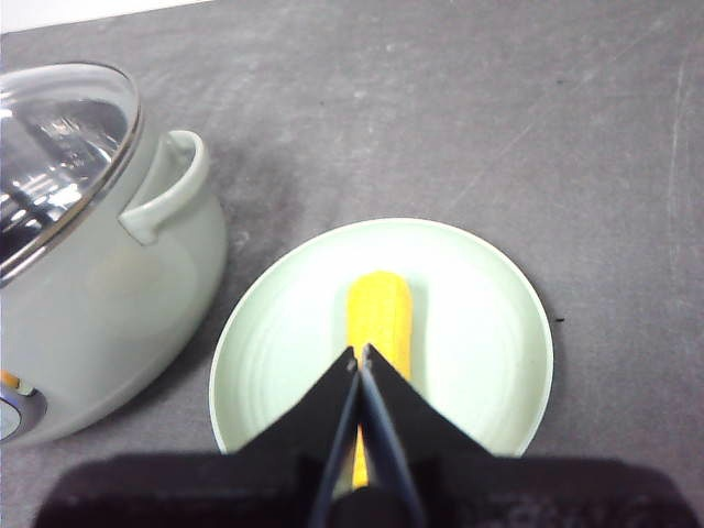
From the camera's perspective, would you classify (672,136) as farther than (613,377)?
Yes

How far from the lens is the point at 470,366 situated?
291 mm

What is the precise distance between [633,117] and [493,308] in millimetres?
210

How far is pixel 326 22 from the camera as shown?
2.014ft

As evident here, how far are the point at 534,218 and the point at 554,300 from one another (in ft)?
0.230

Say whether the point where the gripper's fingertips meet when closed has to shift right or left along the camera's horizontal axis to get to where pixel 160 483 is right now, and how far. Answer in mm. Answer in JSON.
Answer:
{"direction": "left", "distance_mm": 21}

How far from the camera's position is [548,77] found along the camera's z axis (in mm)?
444

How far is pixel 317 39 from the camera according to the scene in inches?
23.31

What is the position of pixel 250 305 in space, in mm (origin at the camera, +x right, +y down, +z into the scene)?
(-74, 29, 334)

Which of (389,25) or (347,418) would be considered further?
(389,25)

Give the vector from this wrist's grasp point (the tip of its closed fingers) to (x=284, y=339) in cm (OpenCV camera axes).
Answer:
(-5.1, 2.6, 19.9)

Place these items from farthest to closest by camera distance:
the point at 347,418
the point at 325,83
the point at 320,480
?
the point at 325,83 → the point at 347,418 → the point at 320,480

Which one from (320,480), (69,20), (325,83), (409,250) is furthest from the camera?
(69,20)

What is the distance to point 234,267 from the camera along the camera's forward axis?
39.1 centimetres

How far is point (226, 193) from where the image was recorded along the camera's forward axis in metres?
0.452

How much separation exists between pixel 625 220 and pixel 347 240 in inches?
7.38

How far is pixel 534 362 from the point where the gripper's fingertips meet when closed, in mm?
168

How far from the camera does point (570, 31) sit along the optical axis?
1.575 feet

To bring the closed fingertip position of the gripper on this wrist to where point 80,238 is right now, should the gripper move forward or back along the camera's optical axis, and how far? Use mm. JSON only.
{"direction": "forward", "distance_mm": 115}

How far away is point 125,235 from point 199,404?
0.403 ft

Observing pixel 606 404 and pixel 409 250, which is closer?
pixel 606 404

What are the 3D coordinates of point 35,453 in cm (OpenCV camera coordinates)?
(-21.6, 12.7, 33.0)

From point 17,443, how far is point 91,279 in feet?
0.377

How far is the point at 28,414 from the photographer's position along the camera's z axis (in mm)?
271

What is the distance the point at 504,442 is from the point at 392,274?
4.38 inches

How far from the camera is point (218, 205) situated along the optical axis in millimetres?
361

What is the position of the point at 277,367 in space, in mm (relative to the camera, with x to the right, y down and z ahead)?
(-54, 68, 321)
